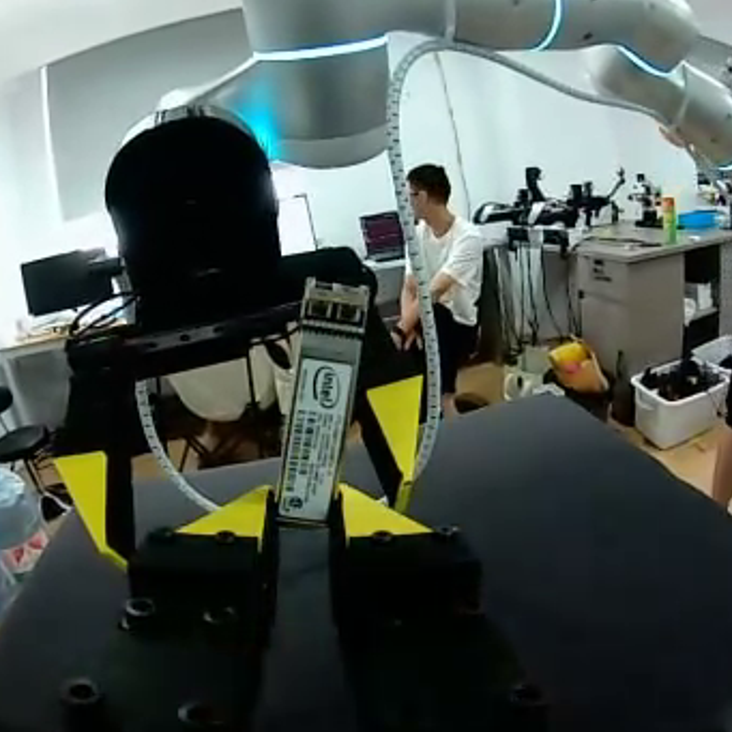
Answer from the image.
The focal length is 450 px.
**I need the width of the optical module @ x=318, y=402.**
About 1.4 cm.

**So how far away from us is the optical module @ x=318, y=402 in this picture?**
About 10.0 cm.

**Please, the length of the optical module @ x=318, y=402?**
About 5.9 cm.

